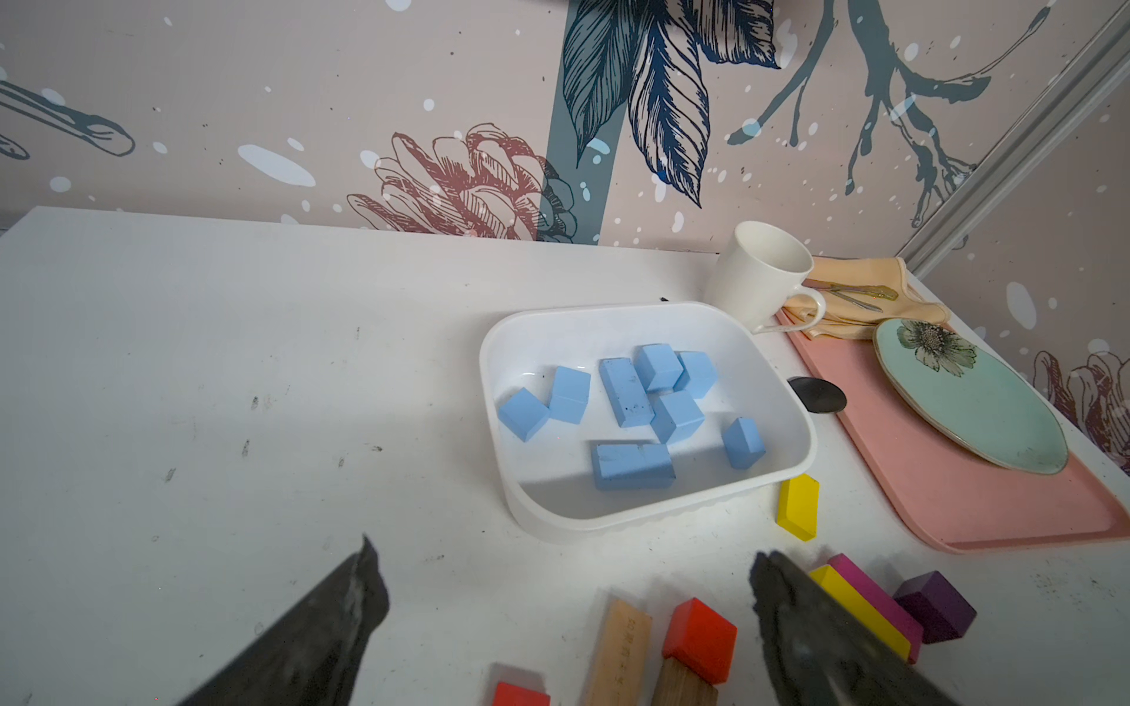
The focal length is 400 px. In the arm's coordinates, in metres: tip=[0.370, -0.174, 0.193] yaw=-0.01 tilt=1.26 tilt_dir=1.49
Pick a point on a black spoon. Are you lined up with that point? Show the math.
Black spoon: at (821, 398)
Spot straight below the gripper: (492, 679)
Gap right in the picture ~ 0.296 m
Gap up in the picture ~ 0.210 m
Picture right, in the arm's axes = (cos(yaw), sin(yaw)) = (cos(-0.01), sin(-0.01)) = (1.000, -0.010)
Picture up, in the arm's axes = (-sin(yaw), cos(yaw)) = (0.010, 1.000)
Move = gap right * picture right + gap up * picture up = 0.296 * (1.000, -0.010) + 0.210 * (0.010, 1.000) = (0.298, 0.207) m
Target = tip + move = (0.370, -0.174) + (0.298, 0.207) = (0.668, 0.033) m
Distance to move = sqrt(0.298**2 + 0.207**2) = 0.363 m
Lined up (within 0.02 m)? 0.363 >= 0.02, so no
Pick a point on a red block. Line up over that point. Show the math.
Red block: at (700, 640)
Spot straight below the gripper: (492, 679)
Gap right in the picture ~ 0.115 m
Gap up in the picture ~ 0.016 m
Picture right, in the arm's axes = (cos(yaw), sin(yaw)) = (cos(-0.01), sin(-0.01)) = (1.000, -0.010)
Picture up, in the arm's axes = (-sin(yaw), cos(yaw)) = (0.010, 1.000)
Move = gap right * picture right + gap up * picture up = 0.115 * (1.000, -0.010) + 0.016 * (0.010, 1.000) = (0.115, 0.015) m
Target = tip + move = (0.370, -0.174) + (0.115, 0.015) = (0.485, -0.159) m
Distance to move = sqrt(0.115**2 + 0.015**2) = 0.116 m
Lined up already (within 0.02 m)? 0.116 >= 0.02, so no
